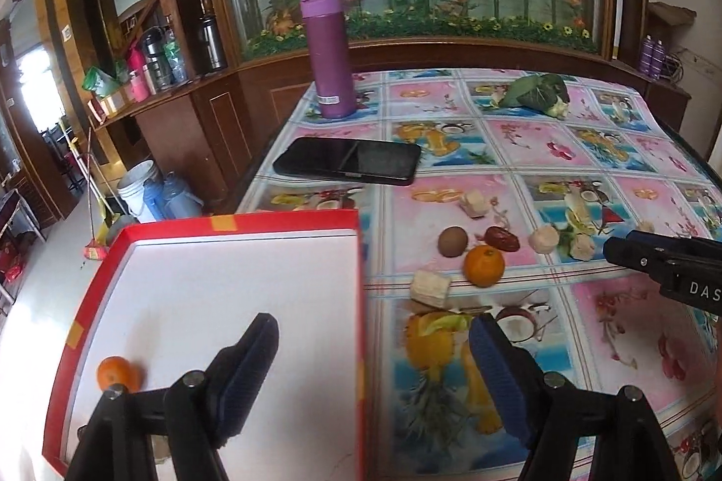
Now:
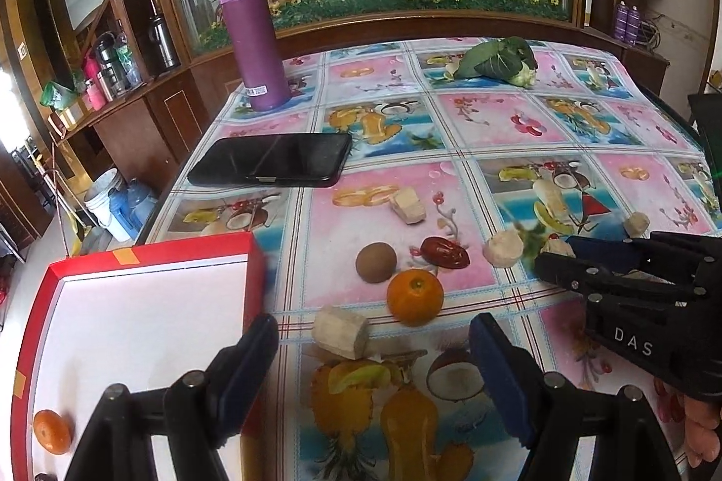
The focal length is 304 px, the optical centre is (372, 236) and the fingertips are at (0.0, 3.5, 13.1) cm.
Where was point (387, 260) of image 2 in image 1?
[461, 240]
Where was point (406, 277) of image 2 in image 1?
[480, 249]
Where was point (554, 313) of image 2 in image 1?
[581, 288]
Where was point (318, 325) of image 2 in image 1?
[417, 279]
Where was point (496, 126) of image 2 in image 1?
[535, 149]
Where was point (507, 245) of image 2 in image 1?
[547, 236]
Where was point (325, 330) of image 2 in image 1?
[424, 282]
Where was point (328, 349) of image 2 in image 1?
[421, 300]
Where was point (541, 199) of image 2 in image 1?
[571, 208]
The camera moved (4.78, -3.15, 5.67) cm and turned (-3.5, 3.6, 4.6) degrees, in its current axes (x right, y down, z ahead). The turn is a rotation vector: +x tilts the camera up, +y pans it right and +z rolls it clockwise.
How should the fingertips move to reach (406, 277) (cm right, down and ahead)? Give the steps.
In image 1: (480, 249)
Lens distortion: small
With the camera's turn undone = (480, 249) rotated by (3.5, -3.6, -4.6) degrees = (459, 223)
Parallax in y = 223 - 277 = -54 px
Pixels from centre = 223 - 236 = -13 px
Depth = (focal length · move down - pixels from centre · move ahead) / parallax = (304 · (-3.15) - (-13) · 5.67) / (-54) = (-957.6 - (-73.71)) / (-54) = -883.89 / (-54) = 16.4 cm
Right of the camera = (x - centre x) · depth / focal length = (406 - 372) · 16.4 / 304 = 1.8 cm
Down from the camera = (y - centre y) · depth / focal length = (277 - 236) · 16.4 / 304 = 2.2 cm
Offset = (right, down, depth) - fingertips = (1.8, 2.2, 16.4) - (0.0, 3.5, 13.1) = (1.8, -1.3, 3.3) cm
Between the fingers? no
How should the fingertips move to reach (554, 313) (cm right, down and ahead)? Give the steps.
In image 1: (581, 288)
Lens distortion: too large to triangulate
Estimated depth ≈ 15.9 cm
Right of the camera ≈ 11.2 cm
Down from the camera ≈ 4.8 cm
Offset = (right, down, depth) - fingertips = (11.2, 4.8, 15.9) - (0.0, 3.5, 13.1) = (11.2, 1.3, 2.8) cm
Between the fingers? no
